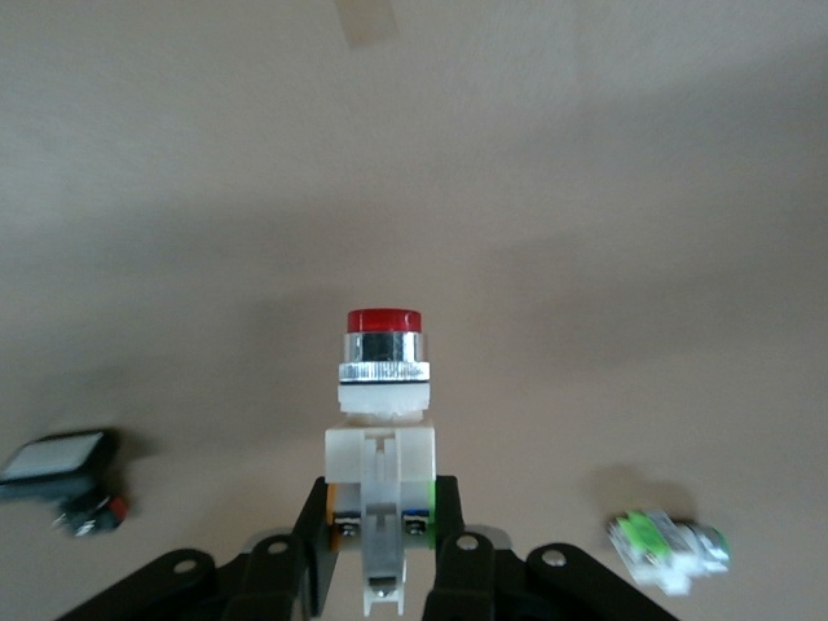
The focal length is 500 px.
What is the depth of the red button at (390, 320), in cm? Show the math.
Physical span ≈ 2.2 cm
Endpoints: (348, 320), (421, 320)
Span in the image = 421 − 348 = 73 px
Distance from the camera = focal length × physical span ÷ span in the image = 500 × 2.2 ÷ 73 = 15.1 cm
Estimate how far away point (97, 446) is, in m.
0.272
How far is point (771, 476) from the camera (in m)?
0.317
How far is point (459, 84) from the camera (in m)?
0.231
